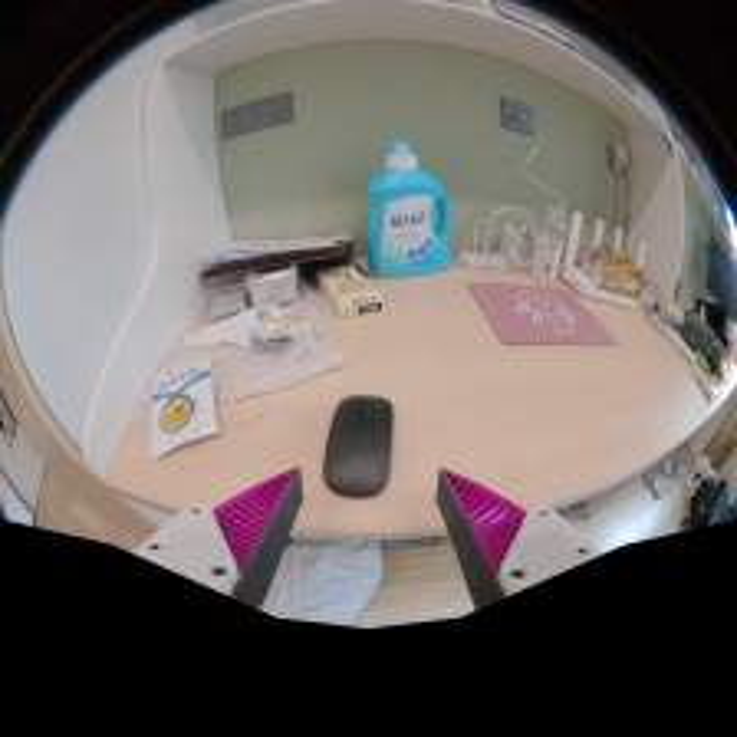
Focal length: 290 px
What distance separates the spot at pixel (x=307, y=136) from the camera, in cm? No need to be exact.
About 46 centimetres from the camera.

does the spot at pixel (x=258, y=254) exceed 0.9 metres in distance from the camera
No

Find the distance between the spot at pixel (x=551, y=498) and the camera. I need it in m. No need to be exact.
Roughly 0.20 metres from the viewpoint.

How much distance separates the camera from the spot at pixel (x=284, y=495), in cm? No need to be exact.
12 centimetres.

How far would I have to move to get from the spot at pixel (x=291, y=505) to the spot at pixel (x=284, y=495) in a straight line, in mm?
~12 millimetres

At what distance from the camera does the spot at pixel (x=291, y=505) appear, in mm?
Close to 128 millimetres.

